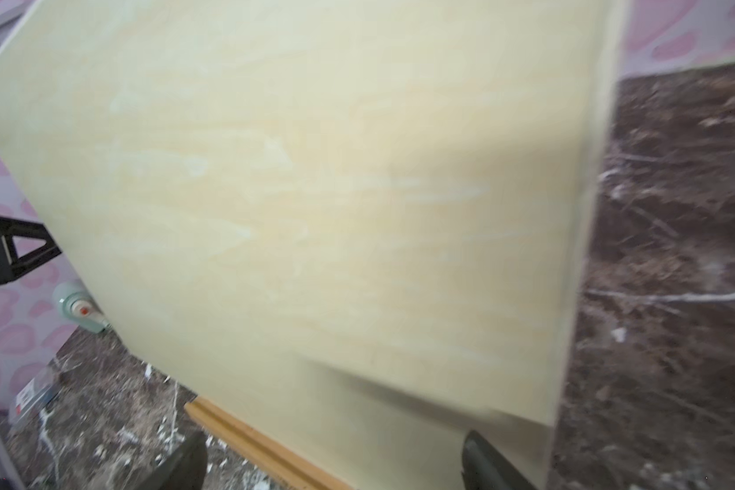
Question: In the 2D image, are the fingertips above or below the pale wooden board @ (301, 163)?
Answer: below

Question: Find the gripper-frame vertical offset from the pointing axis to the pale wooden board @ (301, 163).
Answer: 6.6 cm up

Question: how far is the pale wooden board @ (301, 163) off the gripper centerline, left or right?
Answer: 1.1 cm left

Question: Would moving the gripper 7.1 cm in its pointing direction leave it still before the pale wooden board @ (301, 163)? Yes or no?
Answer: no

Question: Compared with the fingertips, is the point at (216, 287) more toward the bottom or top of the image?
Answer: top

